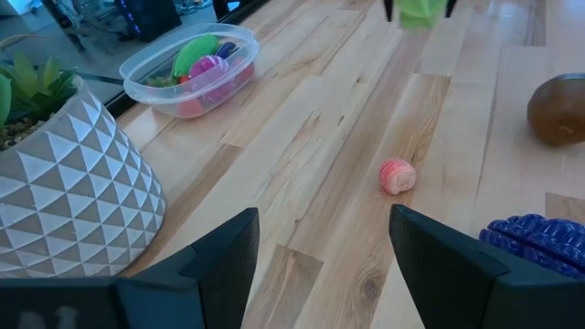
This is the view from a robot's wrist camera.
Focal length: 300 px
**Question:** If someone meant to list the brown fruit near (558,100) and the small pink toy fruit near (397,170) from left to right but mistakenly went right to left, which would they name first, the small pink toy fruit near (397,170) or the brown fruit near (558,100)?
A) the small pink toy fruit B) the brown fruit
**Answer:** B)

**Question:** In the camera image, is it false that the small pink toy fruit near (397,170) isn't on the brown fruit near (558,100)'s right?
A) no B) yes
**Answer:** A)

